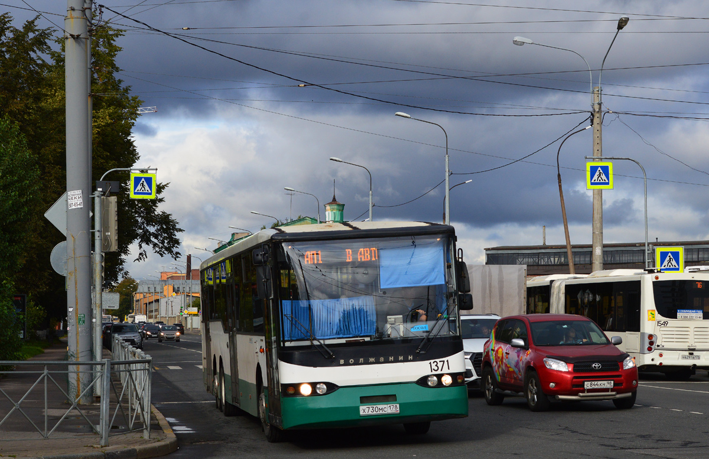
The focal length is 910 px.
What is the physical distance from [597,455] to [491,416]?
4874 millimetres

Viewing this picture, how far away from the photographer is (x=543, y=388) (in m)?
15.0

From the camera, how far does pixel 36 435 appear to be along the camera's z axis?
440 inches

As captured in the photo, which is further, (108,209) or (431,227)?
(108,209)

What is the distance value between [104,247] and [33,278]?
2531 centimetres

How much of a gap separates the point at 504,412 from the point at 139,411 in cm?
659

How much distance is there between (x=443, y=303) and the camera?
11.4m

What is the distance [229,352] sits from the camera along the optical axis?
15.3m

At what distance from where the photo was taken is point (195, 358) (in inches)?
1668

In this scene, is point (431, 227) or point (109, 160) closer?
point (431, 227)

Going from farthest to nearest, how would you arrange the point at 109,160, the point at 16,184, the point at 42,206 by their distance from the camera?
the point at 109,160
the point at 42,206
the point at 16,184

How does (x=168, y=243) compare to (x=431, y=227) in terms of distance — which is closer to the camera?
(x=431, y=227)

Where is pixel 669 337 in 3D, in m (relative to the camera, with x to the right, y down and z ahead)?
(8.30, 2.84, 23.88)

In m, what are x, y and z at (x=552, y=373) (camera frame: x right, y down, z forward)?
(3.26, 2.36, 14.87)

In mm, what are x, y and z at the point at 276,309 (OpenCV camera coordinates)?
(-975, 1001, 11273)

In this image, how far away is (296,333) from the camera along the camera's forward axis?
1110 cm

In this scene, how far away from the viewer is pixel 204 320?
18969mm

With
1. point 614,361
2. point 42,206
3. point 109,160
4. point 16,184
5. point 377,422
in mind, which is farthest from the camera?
point 109,160

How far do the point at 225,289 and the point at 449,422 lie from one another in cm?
441

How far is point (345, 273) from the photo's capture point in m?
11.3

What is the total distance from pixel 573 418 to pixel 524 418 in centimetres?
75

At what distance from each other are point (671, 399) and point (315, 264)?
9565 millimetres

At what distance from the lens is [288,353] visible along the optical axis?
11.0 m
